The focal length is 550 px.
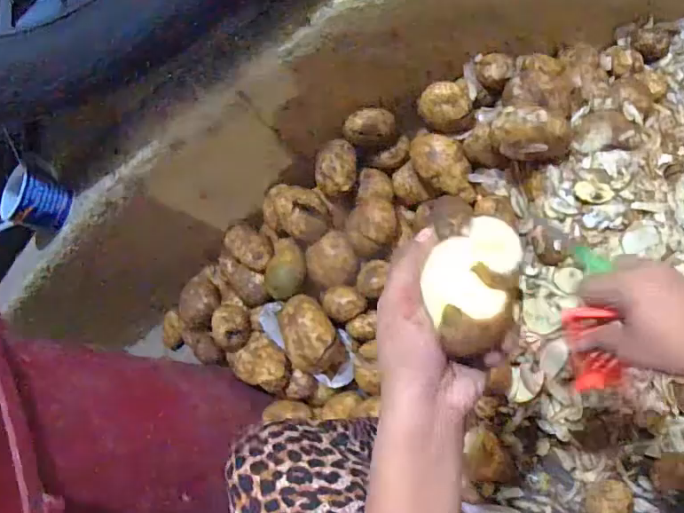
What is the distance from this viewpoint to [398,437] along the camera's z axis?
0.29 metres

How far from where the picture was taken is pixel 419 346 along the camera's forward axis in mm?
306

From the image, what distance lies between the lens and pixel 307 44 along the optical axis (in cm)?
61.5

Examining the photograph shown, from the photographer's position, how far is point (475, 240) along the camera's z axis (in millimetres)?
302

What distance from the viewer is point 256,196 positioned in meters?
0.86

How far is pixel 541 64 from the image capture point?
26.98 inches

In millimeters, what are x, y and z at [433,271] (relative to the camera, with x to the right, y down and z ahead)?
(52, 9, 311)

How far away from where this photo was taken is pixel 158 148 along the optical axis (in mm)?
687

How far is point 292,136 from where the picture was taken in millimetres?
765

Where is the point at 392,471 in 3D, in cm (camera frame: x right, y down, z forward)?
(2.5, 11.9, 28.9)

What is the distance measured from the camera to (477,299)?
291 mm

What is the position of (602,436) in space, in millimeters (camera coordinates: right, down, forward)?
(324, 224, 606)
